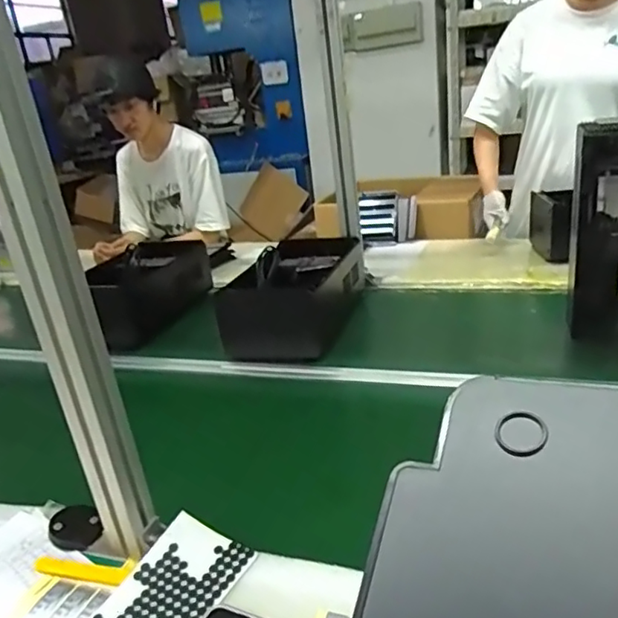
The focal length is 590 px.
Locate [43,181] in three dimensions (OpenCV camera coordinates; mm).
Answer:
(-225, -108, 518)

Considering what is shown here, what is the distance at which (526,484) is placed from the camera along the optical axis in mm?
136

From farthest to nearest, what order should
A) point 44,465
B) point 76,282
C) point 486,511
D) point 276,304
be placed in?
point 44,465, point 276,304, point 76,282, point 486,511

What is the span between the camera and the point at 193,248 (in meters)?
1.43

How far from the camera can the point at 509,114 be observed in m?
1.59

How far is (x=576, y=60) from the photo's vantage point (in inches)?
58.58

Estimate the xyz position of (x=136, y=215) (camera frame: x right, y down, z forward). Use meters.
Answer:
(-0.584, -0.315, 2.053)

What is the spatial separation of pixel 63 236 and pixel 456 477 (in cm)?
48.6

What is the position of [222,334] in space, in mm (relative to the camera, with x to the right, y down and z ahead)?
(-163, 49, 1128)

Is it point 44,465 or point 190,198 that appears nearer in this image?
point 44,465

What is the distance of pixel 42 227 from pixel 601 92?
1.36m

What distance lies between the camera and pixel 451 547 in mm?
130

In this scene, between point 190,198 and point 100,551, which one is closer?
point 100,551

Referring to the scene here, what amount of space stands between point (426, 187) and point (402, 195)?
88 mm

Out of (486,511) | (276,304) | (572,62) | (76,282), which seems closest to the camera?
(486,511)

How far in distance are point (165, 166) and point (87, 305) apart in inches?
57.05

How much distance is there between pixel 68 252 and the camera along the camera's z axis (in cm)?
54.7

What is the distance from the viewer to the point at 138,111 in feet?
5.89

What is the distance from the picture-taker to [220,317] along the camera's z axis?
45.13 inches

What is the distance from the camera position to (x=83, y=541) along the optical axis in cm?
69.0

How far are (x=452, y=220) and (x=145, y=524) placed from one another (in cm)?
133.0

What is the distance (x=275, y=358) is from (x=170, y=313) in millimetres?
378

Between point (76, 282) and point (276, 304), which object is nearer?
point (76, 282)
